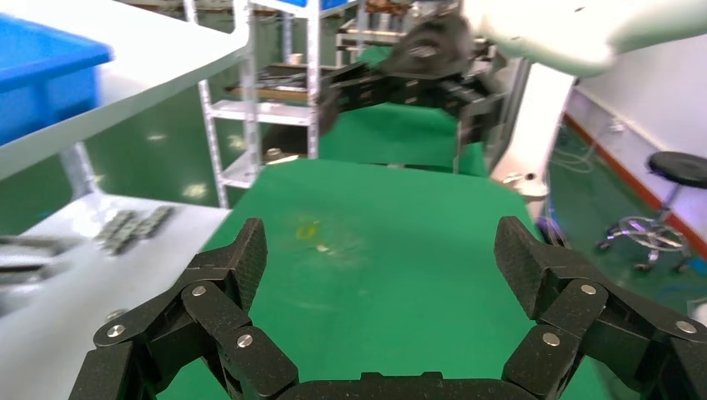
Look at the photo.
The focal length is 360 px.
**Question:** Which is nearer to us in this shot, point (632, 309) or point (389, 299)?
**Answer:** point (632, 309)

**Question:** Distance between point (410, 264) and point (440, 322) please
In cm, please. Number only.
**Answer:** 12.1

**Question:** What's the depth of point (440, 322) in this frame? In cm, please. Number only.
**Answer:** 52.4

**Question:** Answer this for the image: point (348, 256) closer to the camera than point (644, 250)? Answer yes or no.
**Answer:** Yes

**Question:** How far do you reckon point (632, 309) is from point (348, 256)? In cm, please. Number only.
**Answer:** 54.0

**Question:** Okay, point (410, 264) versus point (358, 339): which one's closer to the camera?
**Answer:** point (358, 339)

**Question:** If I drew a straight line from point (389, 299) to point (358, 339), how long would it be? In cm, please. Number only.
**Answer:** 8.9

